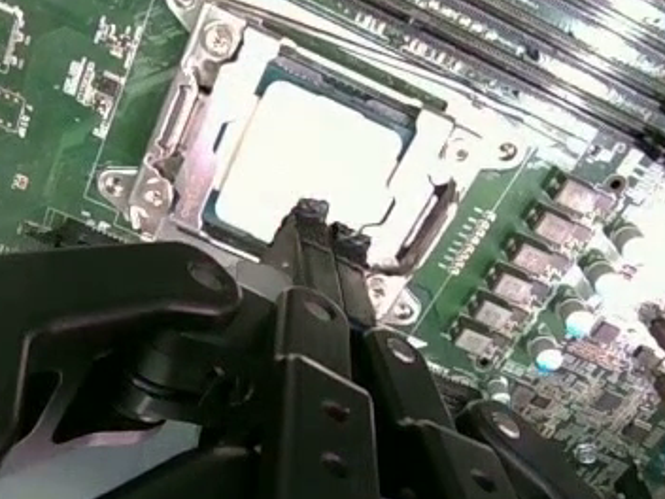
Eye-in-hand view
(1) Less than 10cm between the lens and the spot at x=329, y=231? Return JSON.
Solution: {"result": false}
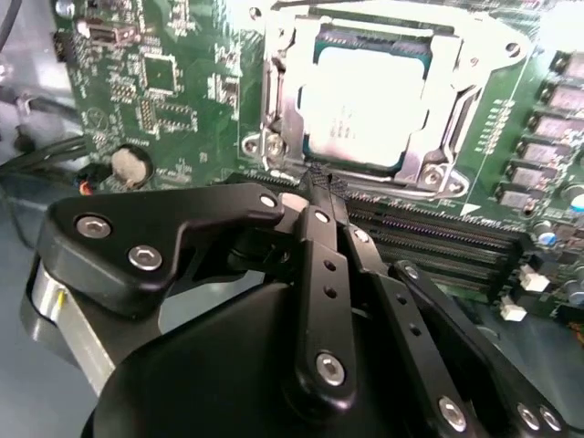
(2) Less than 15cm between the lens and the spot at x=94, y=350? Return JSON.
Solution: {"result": true}
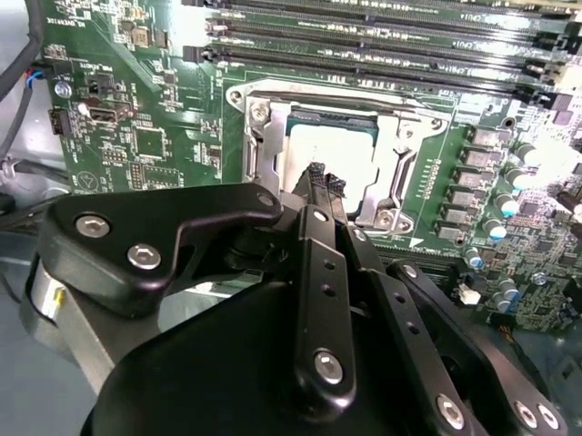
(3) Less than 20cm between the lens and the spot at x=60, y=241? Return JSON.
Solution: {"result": true}
